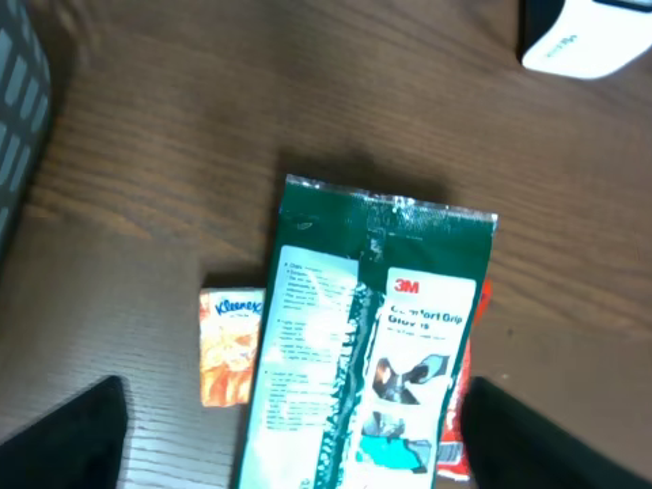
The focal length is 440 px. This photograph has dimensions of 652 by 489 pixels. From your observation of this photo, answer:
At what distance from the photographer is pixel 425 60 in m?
0.366

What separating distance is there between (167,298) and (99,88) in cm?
15.3

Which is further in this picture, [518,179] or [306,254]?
[518,179]

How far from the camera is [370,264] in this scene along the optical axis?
285mm

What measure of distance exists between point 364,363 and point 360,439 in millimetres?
51

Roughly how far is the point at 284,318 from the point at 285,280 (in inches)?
0.95

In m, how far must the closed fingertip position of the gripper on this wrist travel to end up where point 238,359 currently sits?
0.194

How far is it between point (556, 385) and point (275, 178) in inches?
11.28

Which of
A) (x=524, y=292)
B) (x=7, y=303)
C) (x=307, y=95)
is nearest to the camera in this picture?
(x=7, y=303)

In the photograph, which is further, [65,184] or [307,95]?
[307,95]

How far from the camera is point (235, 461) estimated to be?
0.303 metres

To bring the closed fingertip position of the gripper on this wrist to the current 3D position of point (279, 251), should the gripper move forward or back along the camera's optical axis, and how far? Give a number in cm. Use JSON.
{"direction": "forward", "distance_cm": 18.5}

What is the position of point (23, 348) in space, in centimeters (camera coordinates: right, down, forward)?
(-19.6, 6.8, 26.9)

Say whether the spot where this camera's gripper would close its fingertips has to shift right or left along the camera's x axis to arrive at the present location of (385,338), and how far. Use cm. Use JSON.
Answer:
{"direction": "right", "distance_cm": 4.6}

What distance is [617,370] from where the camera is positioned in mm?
398

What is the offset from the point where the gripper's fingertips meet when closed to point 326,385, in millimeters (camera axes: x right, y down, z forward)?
(9, 56, 189)

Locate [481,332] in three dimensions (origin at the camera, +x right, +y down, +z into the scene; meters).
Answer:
(0.123, 0.070, 0.363)

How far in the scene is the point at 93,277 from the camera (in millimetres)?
284

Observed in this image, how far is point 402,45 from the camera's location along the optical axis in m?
0.361

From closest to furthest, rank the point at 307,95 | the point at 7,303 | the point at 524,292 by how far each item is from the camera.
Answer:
the point at 7,303
the point at 307,95
the point at 524,292

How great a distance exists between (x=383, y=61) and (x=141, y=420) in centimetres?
32.1

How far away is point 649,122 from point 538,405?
0.278 metres

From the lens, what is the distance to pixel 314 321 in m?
0.281

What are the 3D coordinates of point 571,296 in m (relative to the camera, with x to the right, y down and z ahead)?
(0.207, 0.044, 0.389)

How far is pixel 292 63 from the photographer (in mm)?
334

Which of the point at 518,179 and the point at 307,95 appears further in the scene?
the point at 518,179

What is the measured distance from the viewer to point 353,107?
1.132 feet
